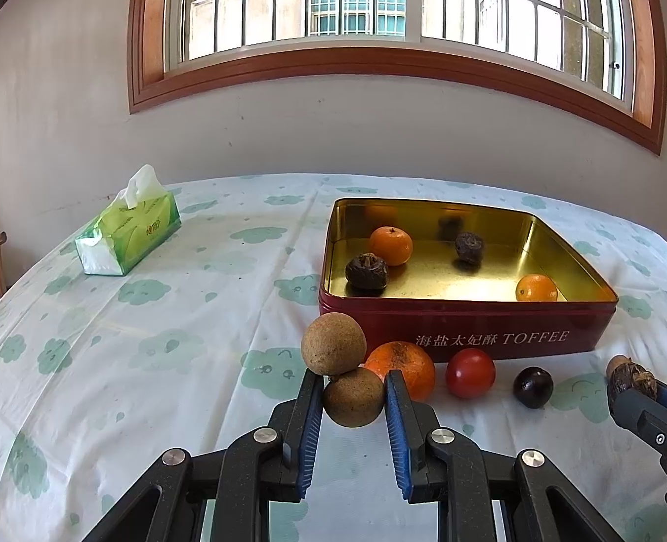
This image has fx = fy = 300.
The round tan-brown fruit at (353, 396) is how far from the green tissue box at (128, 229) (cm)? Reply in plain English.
Straight line: 33.8 cm.
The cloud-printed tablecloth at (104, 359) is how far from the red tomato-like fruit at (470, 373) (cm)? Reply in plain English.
Straight line: 27.4 cm.
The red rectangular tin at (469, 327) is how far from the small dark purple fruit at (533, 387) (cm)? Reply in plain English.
Straight line: 5.7 cm.
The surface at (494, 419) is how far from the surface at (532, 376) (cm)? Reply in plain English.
Straight line: 3.6 cm.
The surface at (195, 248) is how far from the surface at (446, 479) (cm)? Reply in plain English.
Straight line: 36.0 cm.
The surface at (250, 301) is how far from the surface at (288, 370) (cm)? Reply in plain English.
Straight line: 8.6 cm.
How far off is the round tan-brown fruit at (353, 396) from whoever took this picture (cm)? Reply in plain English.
10.5 cm or so.
